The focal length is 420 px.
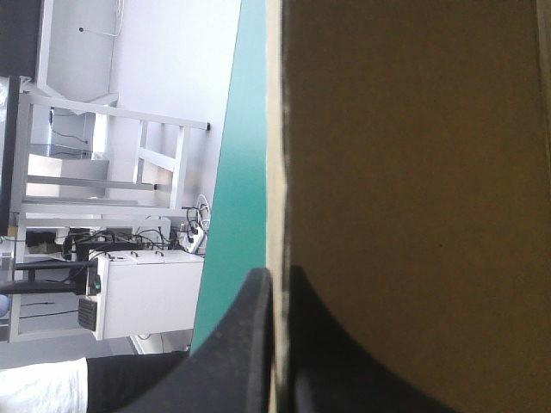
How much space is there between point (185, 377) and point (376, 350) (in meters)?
0.079

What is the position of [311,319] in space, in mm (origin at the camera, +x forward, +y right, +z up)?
(87, 8, -27)

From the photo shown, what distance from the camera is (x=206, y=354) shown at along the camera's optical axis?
0.247 feet

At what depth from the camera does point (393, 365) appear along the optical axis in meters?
0.132

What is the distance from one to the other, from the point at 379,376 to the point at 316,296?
3.1cm

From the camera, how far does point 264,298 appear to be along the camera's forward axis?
9.6 centimetres

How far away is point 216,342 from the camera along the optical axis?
0.079 metres

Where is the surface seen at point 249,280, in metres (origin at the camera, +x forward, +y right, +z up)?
(0.106, -0.006, -0.024)

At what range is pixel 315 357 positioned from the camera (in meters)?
0.073

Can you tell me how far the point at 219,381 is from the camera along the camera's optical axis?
6.7cm

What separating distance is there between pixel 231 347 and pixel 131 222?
97.59 inches

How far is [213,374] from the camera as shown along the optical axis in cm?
6.9

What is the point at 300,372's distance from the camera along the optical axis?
6.9 cm

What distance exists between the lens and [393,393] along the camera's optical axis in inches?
2.43

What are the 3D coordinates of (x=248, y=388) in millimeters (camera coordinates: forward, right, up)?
(64, -4, -30)
